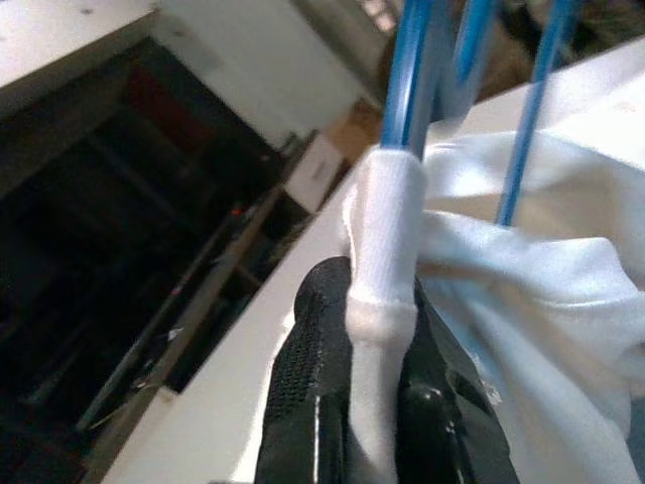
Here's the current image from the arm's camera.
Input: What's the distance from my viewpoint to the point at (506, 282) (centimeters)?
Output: The depth is 10.6 centimeters.
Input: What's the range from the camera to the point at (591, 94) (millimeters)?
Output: Close to 361 millimeters.
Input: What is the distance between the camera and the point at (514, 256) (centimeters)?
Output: Roughly 10.5 centimeters.
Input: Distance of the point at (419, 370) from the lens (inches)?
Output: It's roughly 2.4 inches from the lens.
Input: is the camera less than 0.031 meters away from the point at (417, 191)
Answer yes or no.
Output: no
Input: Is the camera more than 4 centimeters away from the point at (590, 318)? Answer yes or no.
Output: yes
